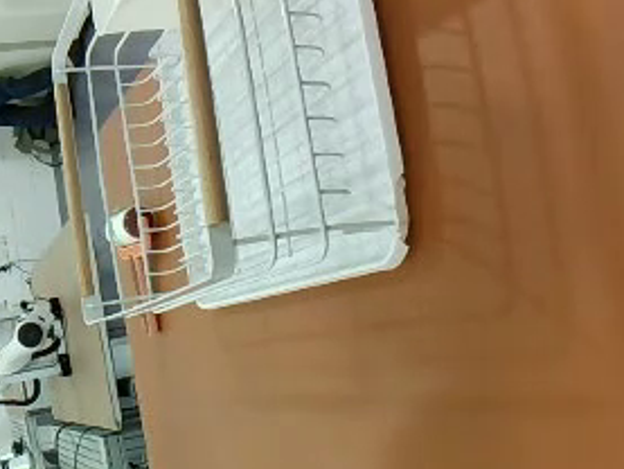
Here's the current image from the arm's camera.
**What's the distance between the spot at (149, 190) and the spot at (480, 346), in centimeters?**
71.8 cm

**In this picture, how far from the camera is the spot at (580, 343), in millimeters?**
422 mm or so.

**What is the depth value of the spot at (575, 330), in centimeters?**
The spot at (575, 330) sits about 42.5 cm away.

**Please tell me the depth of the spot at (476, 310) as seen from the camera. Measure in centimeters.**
I'd say 50.4 cm.

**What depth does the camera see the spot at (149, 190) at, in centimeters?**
Roughly 112.5 cm from the viewpoint.

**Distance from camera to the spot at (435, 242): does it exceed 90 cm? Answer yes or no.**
no

